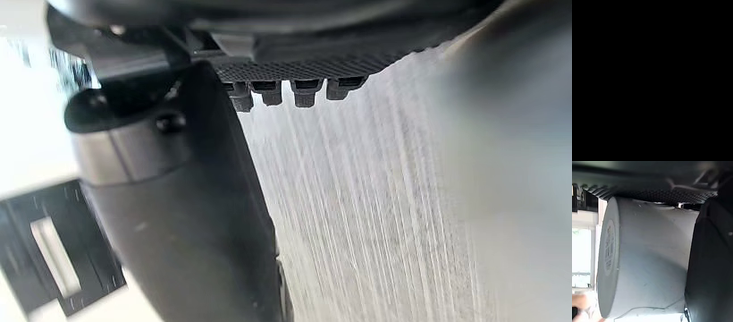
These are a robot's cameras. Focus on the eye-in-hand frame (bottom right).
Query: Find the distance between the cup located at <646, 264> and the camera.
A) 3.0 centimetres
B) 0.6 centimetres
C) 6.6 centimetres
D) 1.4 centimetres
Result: C
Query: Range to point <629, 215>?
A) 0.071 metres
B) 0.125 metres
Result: A
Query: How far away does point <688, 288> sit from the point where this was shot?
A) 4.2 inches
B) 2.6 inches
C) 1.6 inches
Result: B
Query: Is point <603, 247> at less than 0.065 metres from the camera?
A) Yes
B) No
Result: B
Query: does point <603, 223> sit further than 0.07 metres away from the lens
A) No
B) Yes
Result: B
